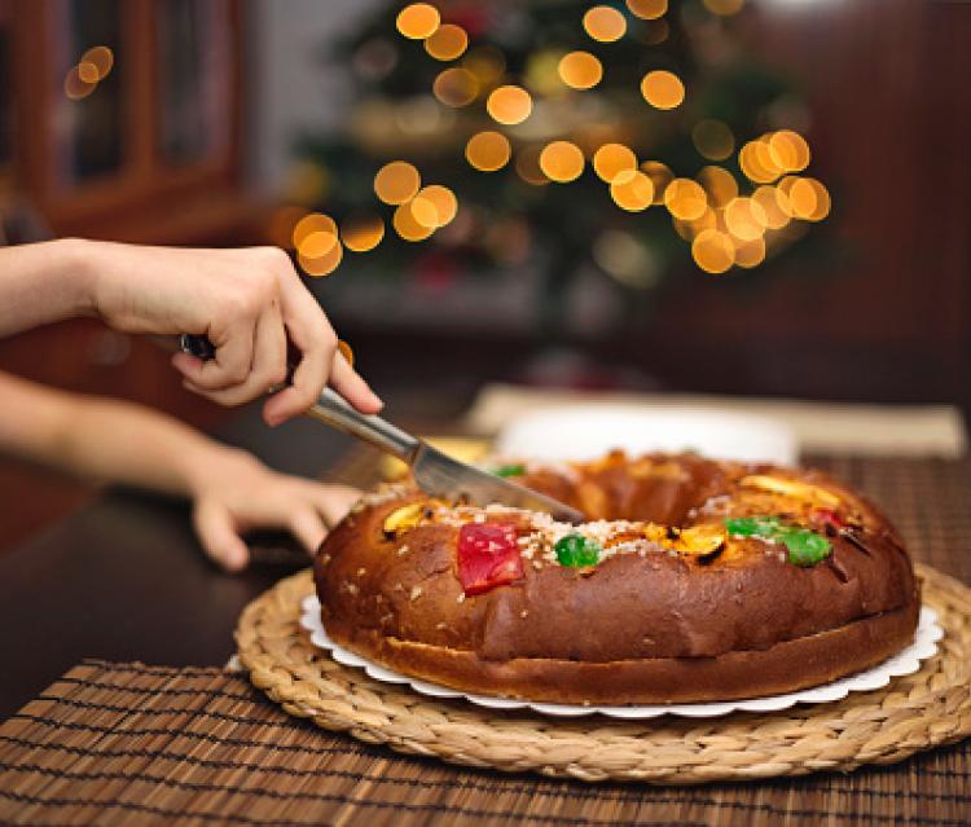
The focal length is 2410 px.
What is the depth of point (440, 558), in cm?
105.7
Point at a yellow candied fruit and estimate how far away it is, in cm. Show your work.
Pixel: (791, 489)
Edges: (743, 478), (839, 500)
Size in pixels = sqrt((839 - 743)^2 + (500 - 478)^2) = 98 px
True size ≈ 4.6 cm
Distance from the camera = focal length * true size / size in pixels = 2410 * 4.6 / 98 = 113.1 cm
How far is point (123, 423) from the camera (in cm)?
146.6
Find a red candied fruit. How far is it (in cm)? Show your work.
Pixel: (488, 557)
Edges: (479, 593), (495, 523)
Size in pixels = sqrt((495 - 479)^2 + (593 - 523)^2) = 72 px
True size ≈ 3.1 cm
Distance from the camera = focal length * true size / size in pixels = 2410 * 3.1 / 72 = 103.8 cm
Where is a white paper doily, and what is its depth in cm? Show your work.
Pixel: (637, 713)
Edges: (311, 641), (912, 672)
Size in pixels = sqrt((912 - 311)^2 + (672 - 641)^2) = 602 px
True size ≈ 26.5 cm
Distance from the camera = focal length * true size / size in pixels = 2410 * 26.5 / 602 = 106.1 cm
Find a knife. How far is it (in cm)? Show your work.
Pixel: (418, 454)
Edges: (181, 342), (581, 520)
Size in pixels = sqrt((581 - 181)^2 + (520 - 342)^2) = 438 px
True size ≈ 20.8 cm
Distance from the camera = focal length * true size / size in pixels = 2410 * 20.8 / 438 = 114.4 cm
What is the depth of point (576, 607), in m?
1.016
